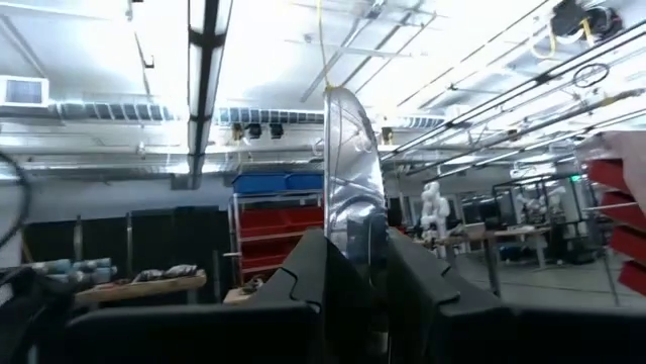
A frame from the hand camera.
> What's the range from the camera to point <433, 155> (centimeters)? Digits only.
539.5
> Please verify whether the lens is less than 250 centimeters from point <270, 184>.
Nope
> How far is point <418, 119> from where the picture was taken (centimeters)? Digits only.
485.0
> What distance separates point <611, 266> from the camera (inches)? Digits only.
129.8
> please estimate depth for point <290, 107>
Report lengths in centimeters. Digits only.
412.6
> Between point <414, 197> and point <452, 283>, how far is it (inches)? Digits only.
210.8
